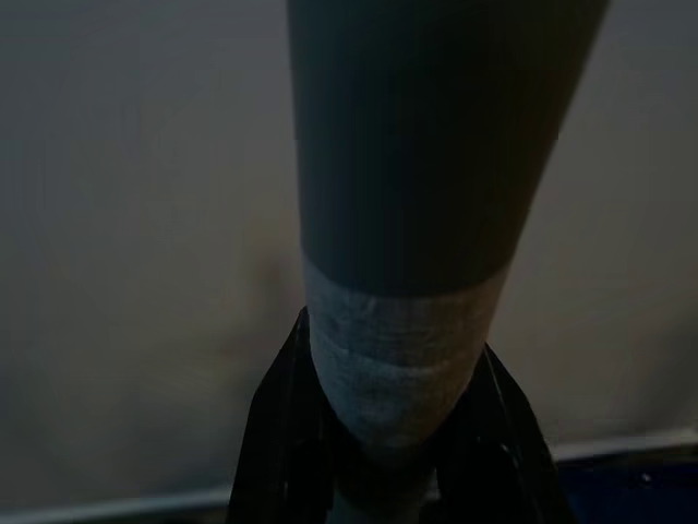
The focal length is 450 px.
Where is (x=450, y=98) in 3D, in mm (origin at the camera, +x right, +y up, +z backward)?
(9, 15, -42)

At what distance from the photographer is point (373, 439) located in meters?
0.07

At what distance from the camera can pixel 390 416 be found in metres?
0.06

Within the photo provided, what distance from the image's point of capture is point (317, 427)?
0.06 metres

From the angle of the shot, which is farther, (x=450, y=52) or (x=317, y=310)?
(x=317, y=310)

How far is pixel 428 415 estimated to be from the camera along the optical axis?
0.06 metres

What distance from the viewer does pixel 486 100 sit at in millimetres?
42

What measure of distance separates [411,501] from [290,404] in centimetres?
3.0

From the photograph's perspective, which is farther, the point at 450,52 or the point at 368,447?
the point at 368,447

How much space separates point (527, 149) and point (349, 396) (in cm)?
3.9

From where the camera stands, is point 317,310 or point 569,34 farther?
point 317,310

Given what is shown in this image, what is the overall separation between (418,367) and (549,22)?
40 mm

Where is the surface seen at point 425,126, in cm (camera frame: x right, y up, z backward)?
(0.7, 1.3, -4.4)

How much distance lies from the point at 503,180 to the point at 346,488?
0.06 m

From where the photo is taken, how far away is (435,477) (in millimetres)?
75

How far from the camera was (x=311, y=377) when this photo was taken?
0.228ft

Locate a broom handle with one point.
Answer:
(436, 164)

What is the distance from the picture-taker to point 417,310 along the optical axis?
5.3cm
